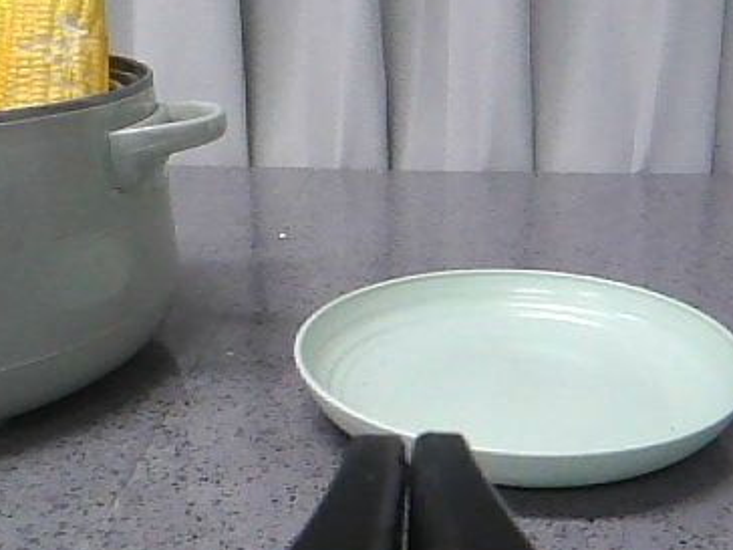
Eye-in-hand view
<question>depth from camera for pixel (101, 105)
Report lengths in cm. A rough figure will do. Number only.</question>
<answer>42</answer>
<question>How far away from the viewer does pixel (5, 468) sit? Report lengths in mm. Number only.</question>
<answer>405</answer>
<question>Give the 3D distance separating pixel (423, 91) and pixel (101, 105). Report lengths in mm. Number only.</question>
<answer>498</answer>
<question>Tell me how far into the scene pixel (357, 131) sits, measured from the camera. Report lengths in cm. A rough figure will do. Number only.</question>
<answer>88</answer>
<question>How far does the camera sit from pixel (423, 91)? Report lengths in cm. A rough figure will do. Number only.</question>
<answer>88</answer>
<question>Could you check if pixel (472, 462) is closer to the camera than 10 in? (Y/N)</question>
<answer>Y</answer>
